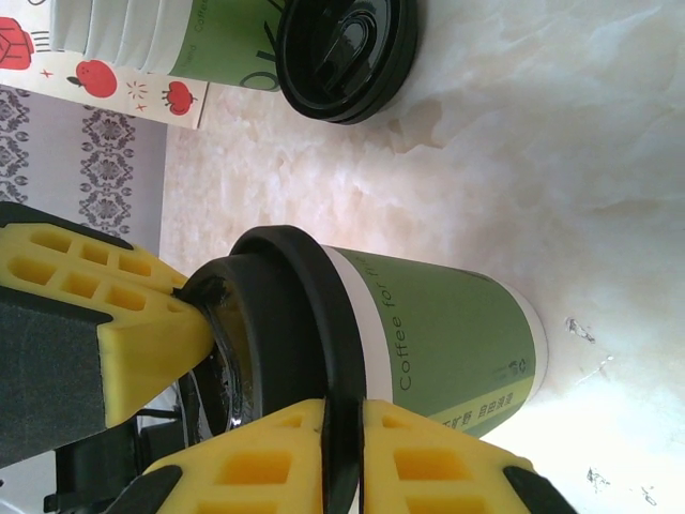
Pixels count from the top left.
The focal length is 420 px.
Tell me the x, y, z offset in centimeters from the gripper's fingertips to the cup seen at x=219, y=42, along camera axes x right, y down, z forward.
-7.7, -17.1, 16.5
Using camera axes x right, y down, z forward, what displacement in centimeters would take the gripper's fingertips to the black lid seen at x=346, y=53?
0.1, -15.5, 14.8
